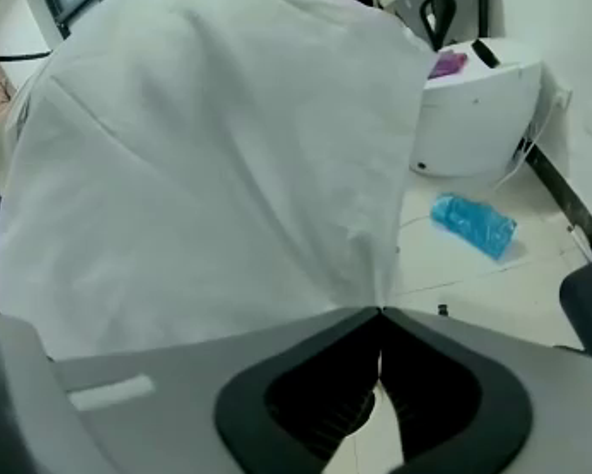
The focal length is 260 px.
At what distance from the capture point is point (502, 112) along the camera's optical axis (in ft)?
2.026

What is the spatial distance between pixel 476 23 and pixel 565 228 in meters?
1.104

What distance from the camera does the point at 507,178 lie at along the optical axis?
2.689 ft

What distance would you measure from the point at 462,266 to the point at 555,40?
0.875 metres

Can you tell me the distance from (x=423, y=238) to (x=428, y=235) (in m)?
0.024

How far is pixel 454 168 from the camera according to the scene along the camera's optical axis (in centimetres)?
90.7

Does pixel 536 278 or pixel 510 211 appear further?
pixel 510 211

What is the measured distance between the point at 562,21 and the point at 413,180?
868 mm

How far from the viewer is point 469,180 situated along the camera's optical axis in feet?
2.985

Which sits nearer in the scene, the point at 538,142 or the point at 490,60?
the point at 490,60

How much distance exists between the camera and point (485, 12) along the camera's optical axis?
697 mm

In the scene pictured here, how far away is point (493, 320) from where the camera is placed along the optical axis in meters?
0.626

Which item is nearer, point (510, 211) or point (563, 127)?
point (563, 127)

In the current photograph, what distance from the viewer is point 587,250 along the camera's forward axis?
0.514 metres

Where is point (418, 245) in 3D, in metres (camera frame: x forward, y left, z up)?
(0.880, -0.440, -0.044)

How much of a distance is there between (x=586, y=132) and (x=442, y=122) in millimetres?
508

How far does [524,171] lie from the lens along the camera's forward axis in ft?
2.613

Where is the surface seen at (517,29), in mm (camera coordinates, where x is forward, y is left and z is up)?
(554, -835, 820)

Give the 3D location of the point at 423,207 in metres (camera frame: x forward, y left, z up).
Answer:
(0.950, -0.507, 0.107)

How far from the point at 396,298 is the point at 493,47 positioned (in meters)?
0.995

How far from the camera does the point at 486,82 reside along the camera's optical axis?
0.557 meters
